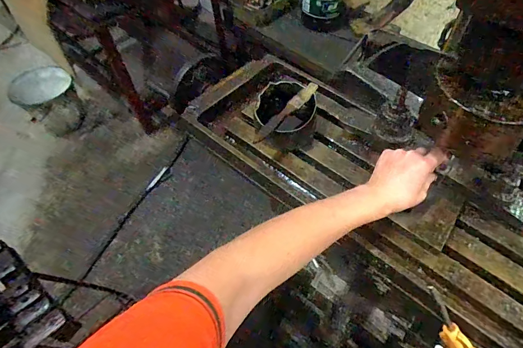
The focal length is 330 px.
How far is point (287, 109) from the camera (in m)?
0.544
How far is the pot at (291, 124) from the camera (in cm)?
56.3
